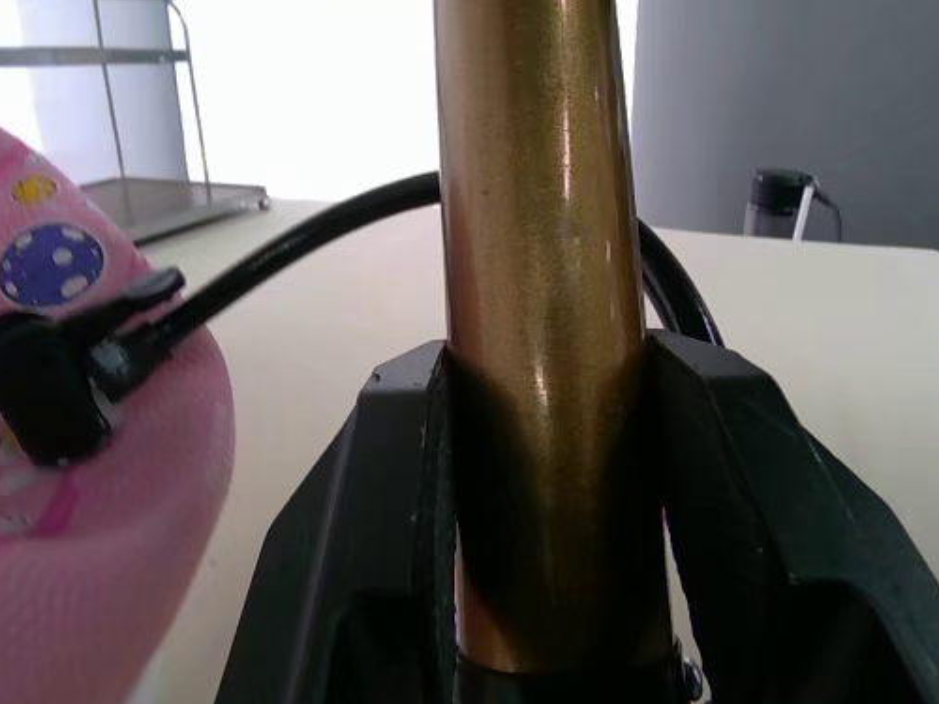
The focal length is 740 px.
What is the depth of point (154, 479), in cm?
14.7
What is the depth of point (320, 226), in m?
0.16
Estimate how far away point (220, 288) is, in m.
0.16
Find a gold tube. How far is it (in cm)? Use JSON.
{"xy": [562, 567], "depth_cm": 8.3}
